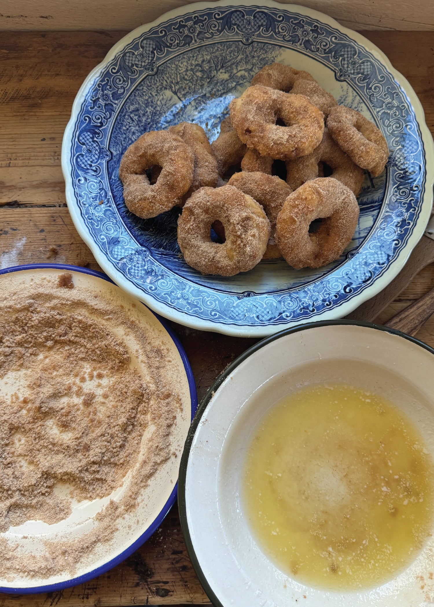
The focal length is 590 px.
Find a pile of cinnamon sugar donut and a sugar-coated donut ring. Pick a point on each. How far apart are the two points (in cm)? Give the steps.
Pile of cinnamon sugar donut: pixel (256, 189), depth ≈ 46.3 cm
Sugar-coated donut ring: pixel (266, 127), depth ≈ 45.6 cm
Difference in the image plane ≈ 4.6 cm
Depth difference = 46.3 - 45.6 = 0.7 cm
Total distance = sqrt(difference in the image plane^2 + depth difference^2) = sqrt(4.6^2 + 0.7^2) = 4.7 cm
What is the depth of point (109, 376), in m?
0.479
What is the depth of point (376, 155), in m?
0.464
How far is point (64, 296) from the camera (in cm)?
47.5
